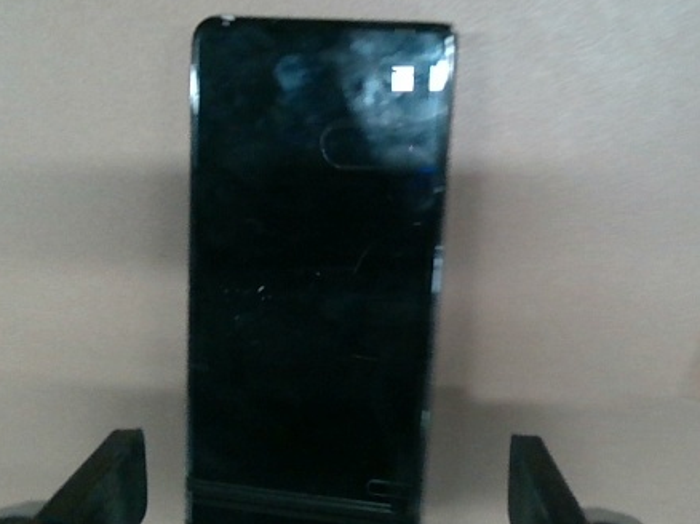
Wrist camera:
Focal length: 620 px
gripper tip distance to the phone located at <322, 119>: 86 mm
